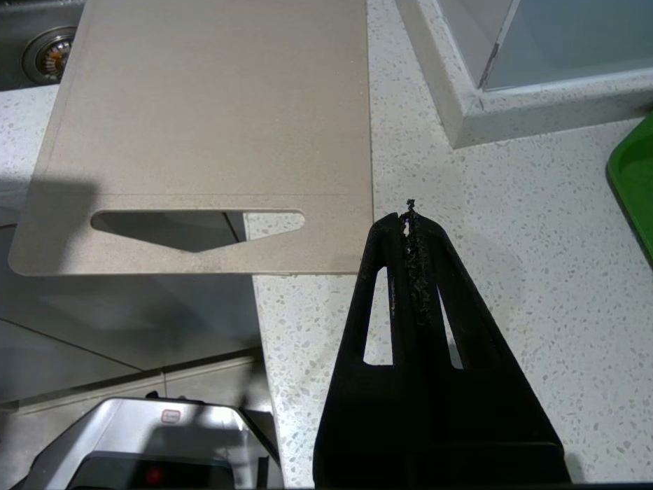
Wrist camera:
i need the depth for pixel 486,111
31.5 centimetres.
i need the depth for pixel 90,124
36.2 centimetres.
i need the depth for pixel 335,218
32.1 centimetres.
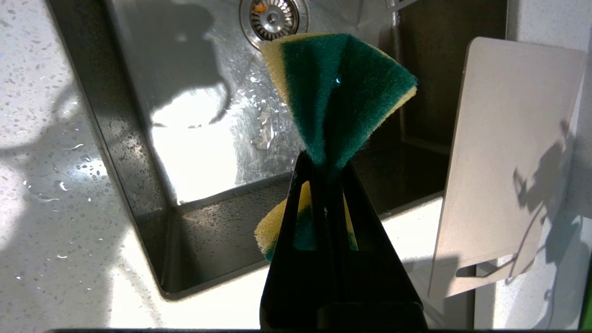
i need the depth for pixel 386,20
55.5 centimetres.
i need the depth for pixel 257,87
50.4 centimetres.
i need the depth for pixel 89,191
25.1 centimetres.
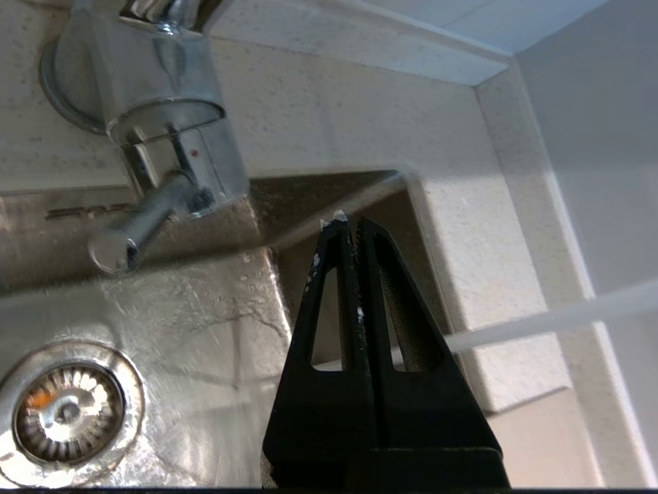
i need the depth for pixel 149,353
42.0 centimetres.
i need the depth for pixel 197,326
45.9 centimetres.
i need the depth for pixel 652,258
42.8 centimetres.
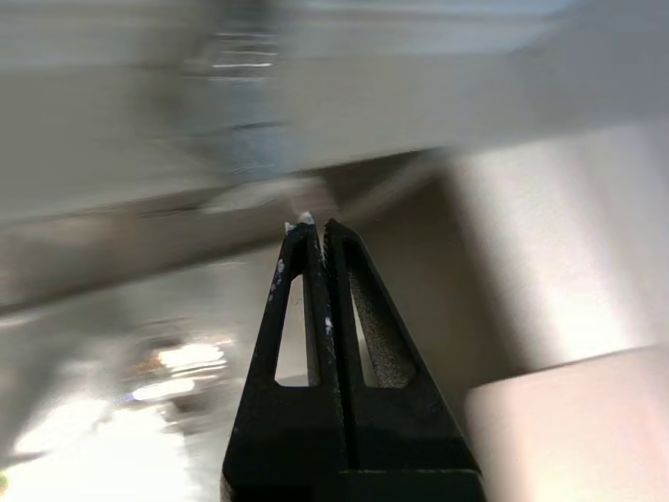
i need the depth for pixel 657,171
49.0 centimetres.
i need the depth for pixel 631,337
54.0 centimetres.
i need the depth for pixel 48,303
41.0 centimetres.
